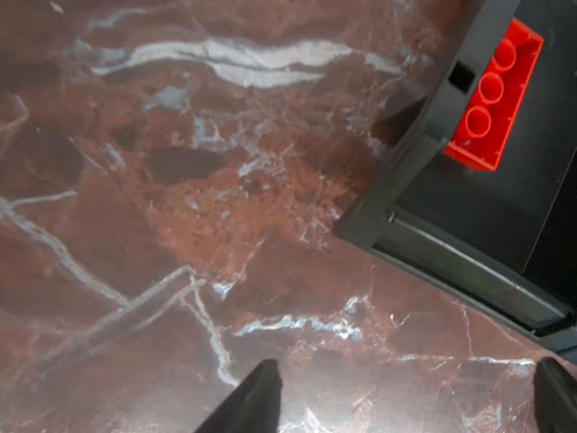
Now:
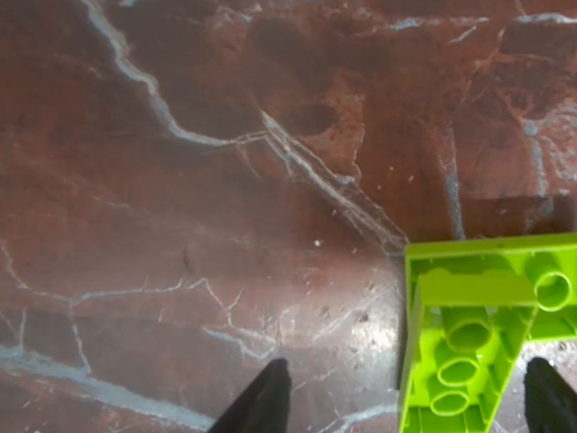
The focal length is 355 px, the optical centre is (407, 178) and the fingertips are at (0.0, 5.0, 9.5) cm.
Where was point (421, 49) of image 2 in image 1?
[413, 373]
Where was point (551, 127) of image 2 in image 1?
[478, 422]
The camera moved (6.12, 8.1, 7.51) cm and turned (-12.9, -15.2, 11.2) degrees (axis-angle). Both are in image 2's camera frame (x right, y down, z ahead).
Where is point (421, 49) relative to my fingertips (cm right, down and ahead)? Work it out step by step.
Match in image 1: (413, 373)
Lens distortion: small, but non-square pixels can throw off triangulation
Depth ≈ 11.0 cm
Right of the camera ≈ 0.4 cm
Down from the camera ≈ -3.8 cm
Offset = (right, down, depth) - fingertips = (0.4, -3.8, 11.0) - (0.0, 5.0, 9.5) = (0.4, -8.8, 1.5) cm
Between the fingers? no
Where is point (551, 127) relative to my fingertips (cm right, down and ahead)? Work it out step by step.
Match in image 1: (478, 422)
Lens distortion: small, but non-square pixels can throw off triangulation
Depth ≈ 11.8 cm
Right of the camera = (x - centre x) * depth / focal length = (551 - 407) * 11.8 / 355 = 4.8 cm
Down from the camera = (y - centre y) * depth / focal length = (127 - 178) * 11.8 / 355 = -1.7 cm
Offset = (right, down, depth) - fingertips = (4.8, -1.7, 11.8) - (0.0, 5.0, 9.5) = (4.8, -6.7, 2.3) cm
Between the fingers? no
